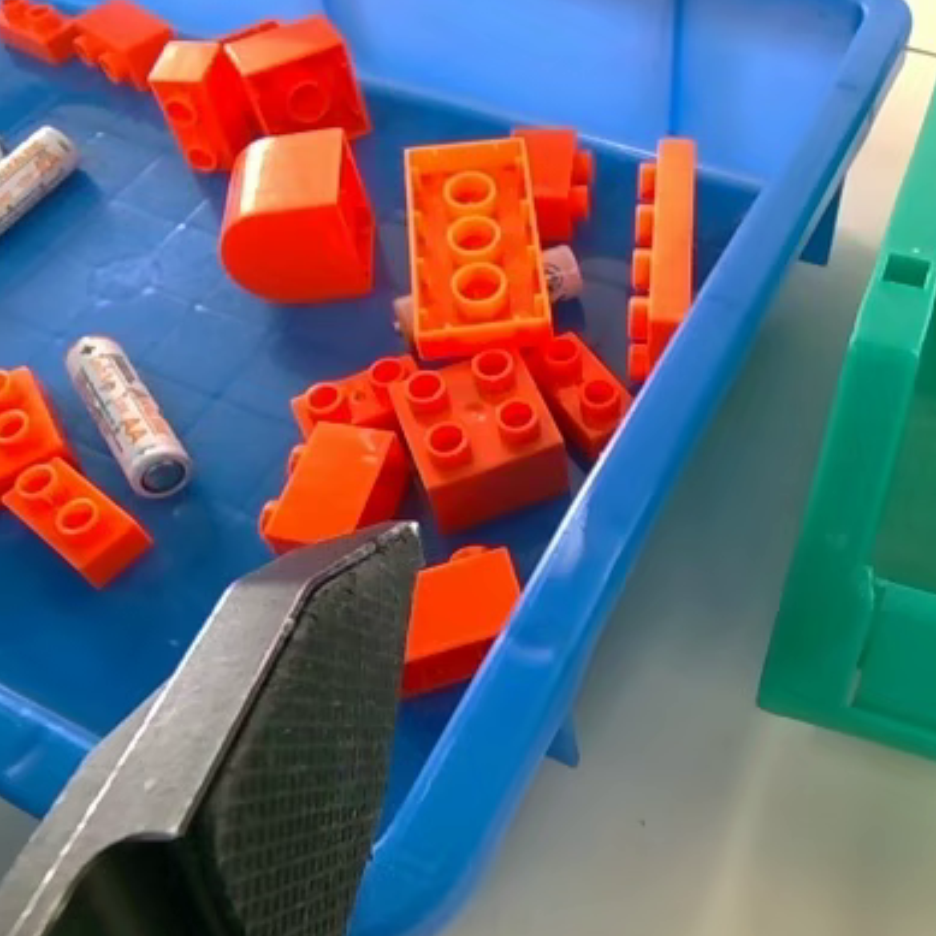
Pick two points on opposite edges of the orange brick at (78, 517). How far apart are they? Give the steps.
Real span ≈ 1.6 cm
Endpoints: (51, 548), (103, 491)
Apparent span = √((103 − 51)² + (548 − 491)²) = 77 px
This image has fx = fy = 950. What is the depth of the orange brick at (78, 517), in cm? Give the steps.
Distance from the camera = focal length × real span / apparent span = 950 × 1.6 / 77 = 19.7 cm
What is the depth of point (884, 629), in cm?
15.1
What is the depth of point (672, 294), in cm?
22.2
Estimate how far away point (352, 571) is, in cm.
8.1
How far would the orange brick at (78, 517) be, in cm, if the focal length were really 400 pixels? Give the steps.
Distance from the camera = focal length × real span / apparent span = 400 × 1.6 / 77 = 8.3 cm
